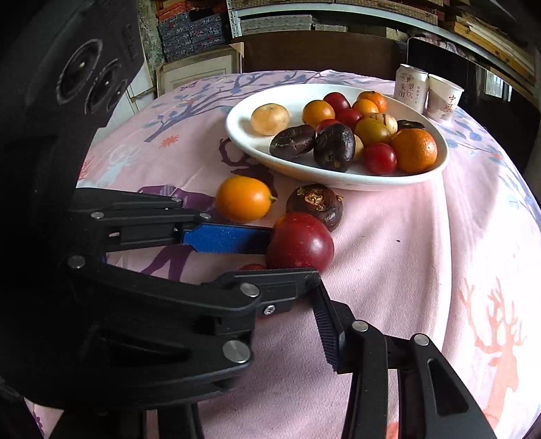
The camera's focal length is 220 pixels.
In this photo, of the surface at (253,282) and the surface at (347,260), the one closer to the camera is the surface at (253,282).
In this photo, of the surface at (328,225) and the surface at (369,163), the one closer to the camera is the surface at (328,225).
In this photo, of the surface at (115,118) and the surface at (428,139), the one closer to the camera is the surface at (428,139).
